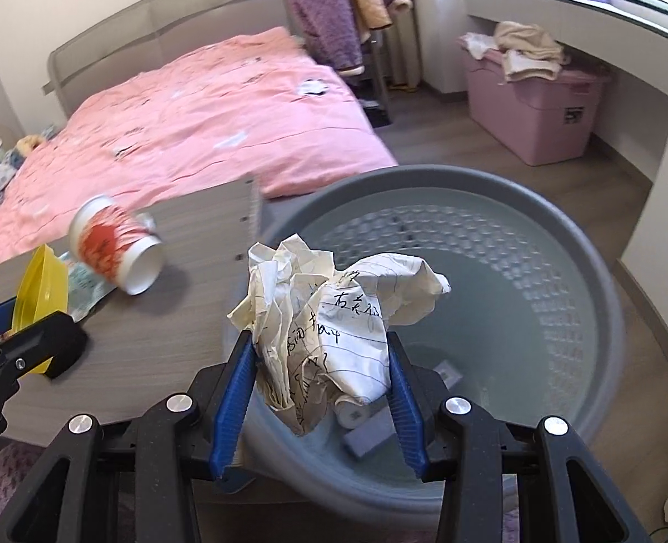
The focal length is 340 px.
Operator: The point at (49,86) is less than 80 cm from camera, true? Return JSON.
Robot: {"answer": false}
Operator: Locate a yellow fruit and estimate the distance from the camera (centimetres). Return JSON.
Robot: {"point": null, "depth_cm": null}
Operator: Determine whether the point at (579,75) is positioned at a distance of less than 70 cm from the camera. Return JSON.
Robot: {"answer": false}
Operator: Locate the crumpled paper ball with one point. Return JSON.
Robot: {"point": [330, 321]}
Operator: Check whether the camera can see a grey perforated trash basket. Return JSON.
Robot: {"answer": true}
